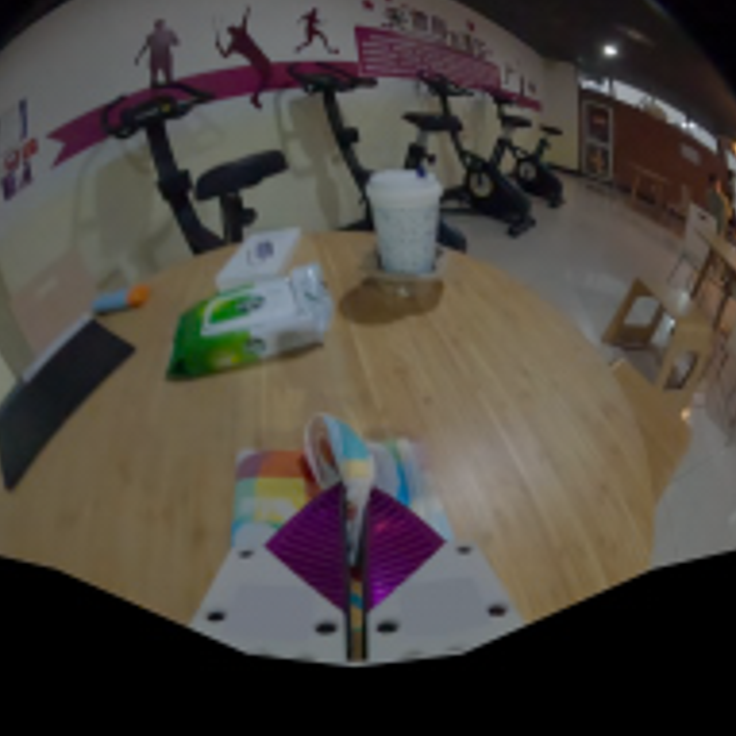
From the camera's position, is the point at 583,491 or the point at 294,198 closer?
the point at 583,491

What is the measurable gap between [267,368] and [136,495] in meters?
0.195

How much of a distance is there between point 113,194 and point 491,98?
4.269 metres

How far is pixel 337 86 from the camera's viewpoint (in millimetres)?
1457

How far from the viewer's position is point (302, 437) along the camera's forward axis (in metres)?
0.285

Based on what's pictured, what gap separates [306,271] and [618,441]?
0.399m

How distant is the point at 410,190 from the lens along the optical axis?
0.335 metres

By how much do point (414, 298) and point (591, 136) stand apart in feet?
24.134

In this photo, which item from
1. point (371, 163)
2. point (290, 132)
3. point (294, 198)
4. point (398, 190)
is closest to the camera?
point (398, 190)

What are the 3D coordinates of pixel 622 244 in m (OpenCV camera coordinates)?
(2.743, -1.290, 2.623)

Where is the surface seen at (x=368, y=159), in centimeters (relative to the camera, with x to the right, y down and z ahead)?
(1.5, -165.4, 232.0)

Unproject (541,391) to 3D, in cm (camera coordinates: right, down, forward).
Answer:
(17.1, 2.3, 30.0)

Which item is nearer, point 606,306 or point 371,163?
point 606,306

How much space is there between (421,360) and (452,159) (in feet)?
11.590

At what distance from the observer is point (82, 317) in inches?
18.35

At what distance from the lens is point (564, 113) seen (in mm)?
4167

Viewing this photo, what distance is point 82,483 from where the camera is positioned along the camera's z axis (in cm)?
24.1

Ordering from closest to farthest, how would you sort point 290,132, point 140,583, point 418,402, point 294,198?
1. point 140,583
2. point 418,402
3. point 290,132
4. point 294,198

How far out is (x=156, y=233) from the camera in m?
1.524

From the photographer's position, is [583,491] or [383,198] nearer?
[583,491]

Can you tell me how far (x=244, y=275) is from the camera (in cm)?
46.5

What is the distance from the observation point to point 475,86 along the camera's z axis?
271.3 cm

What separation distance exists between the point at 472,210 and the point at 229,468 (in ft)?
10.916
